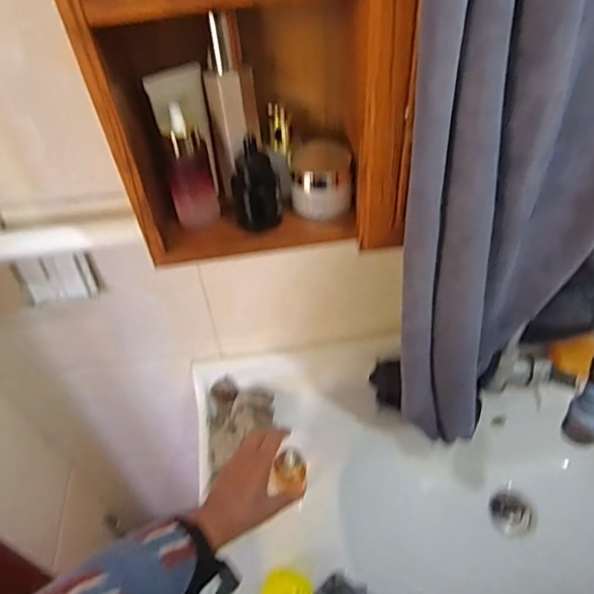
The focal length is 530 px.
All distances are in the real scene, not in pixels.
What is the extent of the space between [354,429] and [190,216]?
1.493 feet

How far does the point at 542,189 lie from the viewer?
18.21 inches

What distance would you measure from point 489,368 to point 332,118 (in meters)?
0.420

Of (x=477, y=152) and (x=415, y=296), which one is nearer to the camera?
(x=477, y=152)

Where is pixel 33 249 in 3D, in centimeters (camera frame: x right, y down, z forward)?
(-29.9, -5.4, 59.6)

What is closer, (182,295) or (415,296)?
(415,296)

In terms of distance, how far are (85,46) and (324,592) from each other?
2.114 ft

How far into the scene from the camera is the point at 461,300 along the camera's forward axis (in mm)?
526

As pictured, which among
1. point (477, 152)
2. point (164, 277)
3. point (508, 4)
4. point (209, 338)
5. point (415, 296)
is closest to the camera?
point (508, 4)

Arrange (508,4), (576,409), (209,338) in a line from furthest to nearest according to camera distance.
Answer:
(209,338) → (576,409) → (508,4)

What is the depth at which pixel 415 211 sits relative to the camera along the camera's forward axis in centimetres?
43.6

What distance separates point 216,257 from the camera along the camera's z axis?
0.507 metres

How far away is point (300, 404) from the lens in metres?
0.827

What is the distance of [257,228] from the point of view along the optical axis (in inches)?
20.60

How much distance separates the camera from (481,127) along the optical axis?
380 millimetres

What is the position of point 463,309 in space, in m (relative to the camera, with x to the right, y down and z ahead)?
(0.167, 0.013, 0.538)

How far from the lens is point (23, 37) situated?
0.510 metres

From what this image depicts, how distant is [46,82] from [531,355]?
0.728m

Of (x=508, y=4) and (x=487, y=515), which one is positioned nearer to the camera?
(x=508, y=4)

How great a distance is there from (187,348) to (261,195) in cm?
36.6

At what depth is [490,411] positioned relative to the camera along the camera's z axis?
812mm

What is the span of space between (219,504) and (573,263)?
1.489 feet

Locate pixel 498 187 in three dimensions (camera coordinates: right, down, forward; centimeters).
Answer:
(16.1, -8.7, 42.7)
